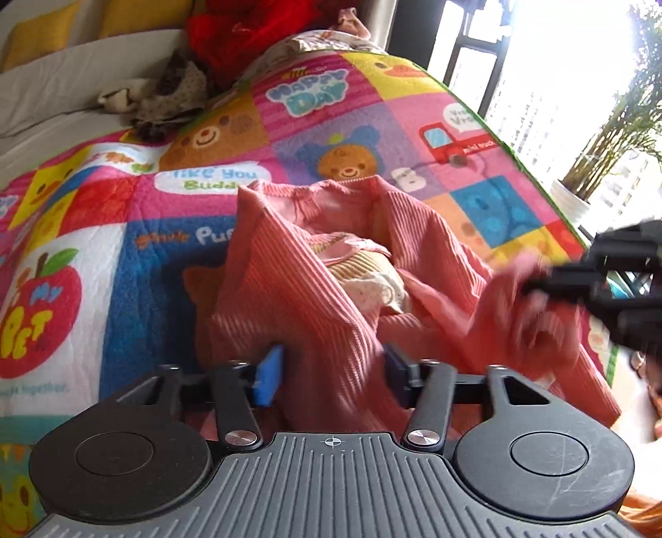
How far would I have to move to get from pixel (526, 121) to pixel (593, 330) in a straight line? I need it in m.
2.534
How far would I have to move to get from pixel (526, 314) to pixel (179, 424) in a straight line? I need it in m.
0.169
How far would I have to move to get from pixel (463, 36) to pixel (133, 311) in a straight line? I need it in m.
3.418
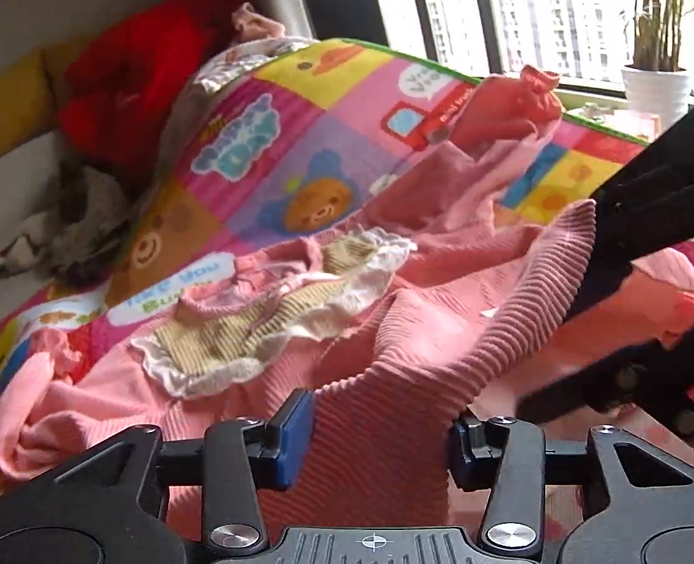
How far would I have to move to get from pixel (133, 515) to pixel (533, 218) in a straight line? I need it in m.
0.386
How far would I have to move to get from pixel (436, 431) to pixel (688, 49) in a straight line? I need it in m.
2.111
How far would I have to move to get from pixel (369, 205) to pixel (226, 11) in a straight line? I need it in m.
0.817
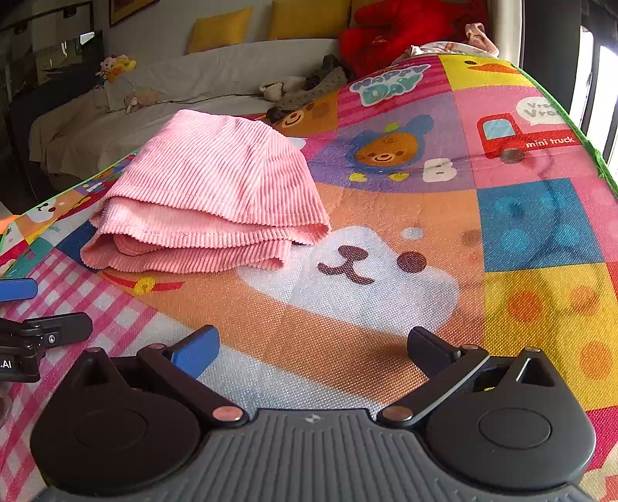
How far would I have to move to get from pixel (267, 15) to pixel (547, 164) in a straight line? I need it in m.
1.488
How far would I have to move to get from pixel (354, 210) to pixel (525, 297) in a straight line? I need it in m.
0.160
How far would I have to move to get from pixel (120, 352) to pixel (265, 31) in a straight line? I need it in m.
1.535
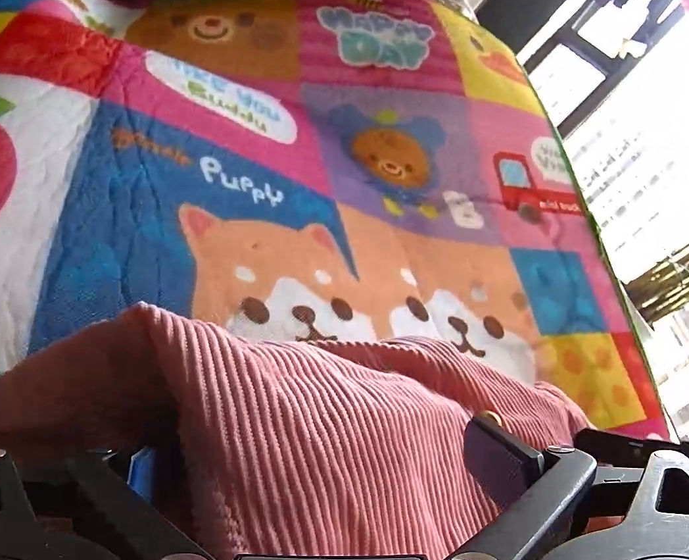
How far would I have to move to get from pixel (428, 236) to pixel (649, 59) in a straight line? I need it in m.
2.845
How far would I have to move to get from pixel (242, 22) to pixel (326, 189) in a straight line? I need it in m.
0.255
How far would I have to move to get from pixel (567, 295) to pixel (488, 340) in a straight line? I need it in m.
0.134
